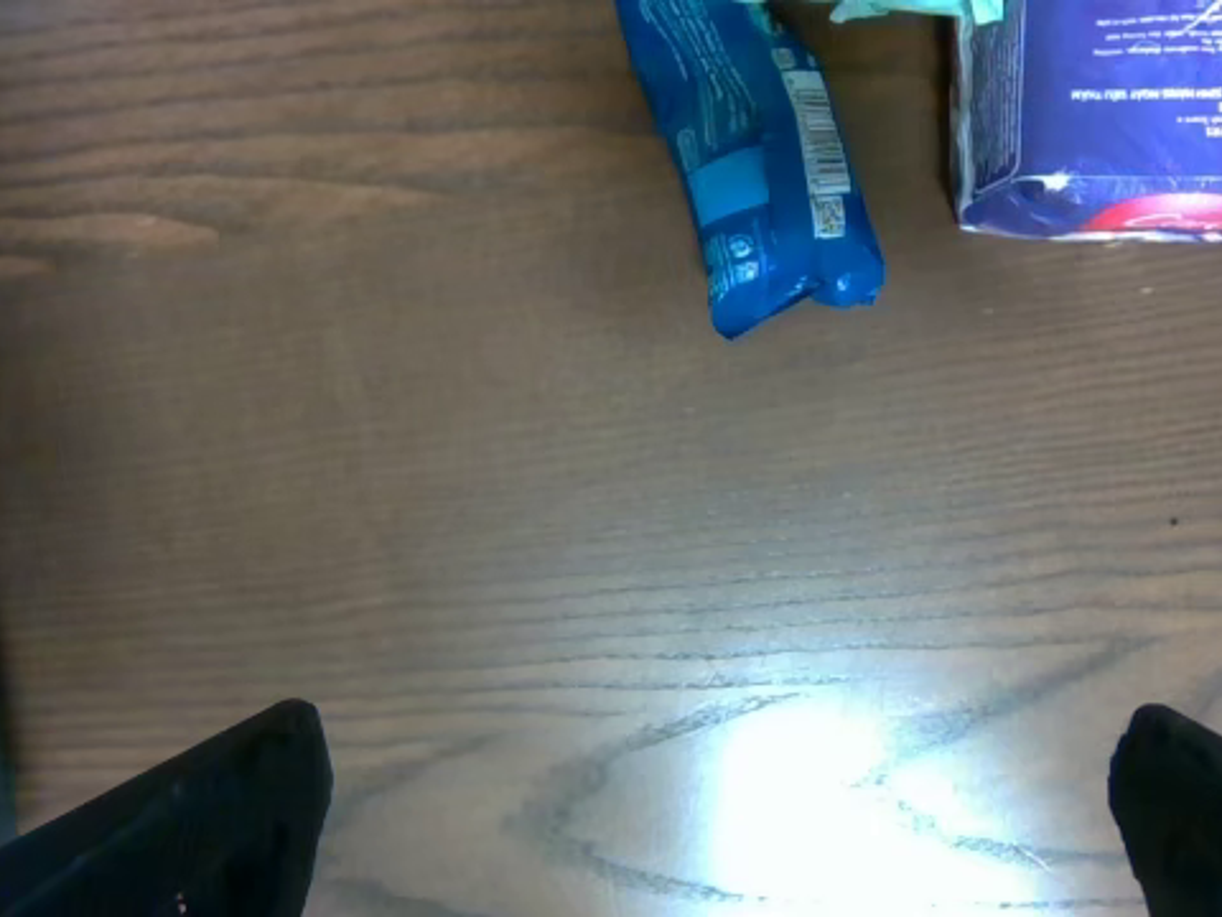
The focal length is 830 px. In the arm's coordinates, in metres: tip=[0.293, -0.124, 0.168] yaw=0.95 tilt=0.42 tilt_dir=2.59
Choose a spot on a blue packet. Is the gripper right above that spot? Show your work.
Blue packet: pixel (747, 166)
Where the gripper would land: (726, 543)
Gap right in the picture ≈ 0.006 m
Gap up in the picture ≈ 0.111 m
Picture right, in the arm's axes = (cos(yaw), sin(yaw)) = (cos(0.95), sin(0.95)) = (0.582, 0.813)
Picture up, in the arm's axes = (-sin(yaw), cos(yaw)) = (-0.813, 0.582)
Move = gap right · picture right + gap up · picture up = 0.006 · (0.582, 0.813) + 0.111 · (-0.813, 0.582) = (-0.087, 0.069) m
Goal = tip + move = (0.293, -0.124) + (-0.087, 0.069) = (0.206, -0.055) m
Distance to move = √((-0.087)² + 0.069²) = 0.111 m
Lined up (within 0.02 m)? 0.111 ≥ 0.02, so no
